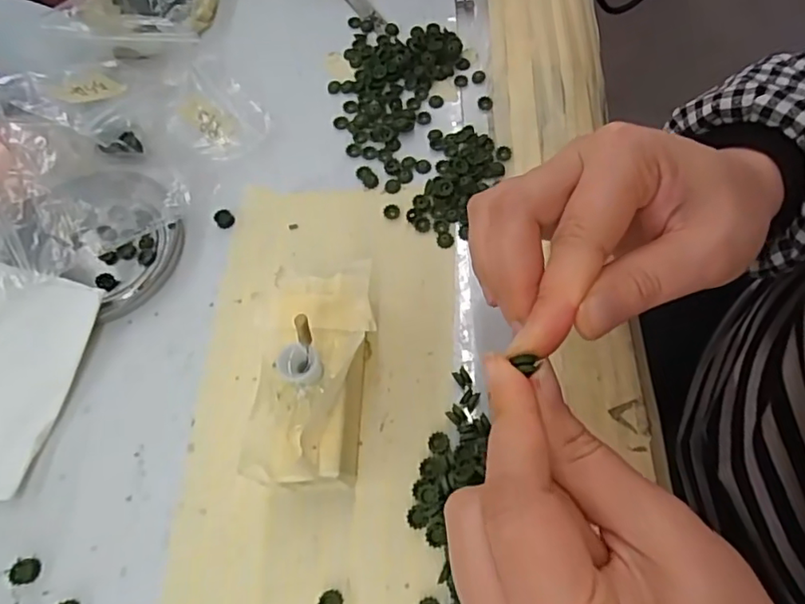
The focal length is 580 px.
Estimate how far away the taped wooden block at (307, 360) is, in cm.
24.1
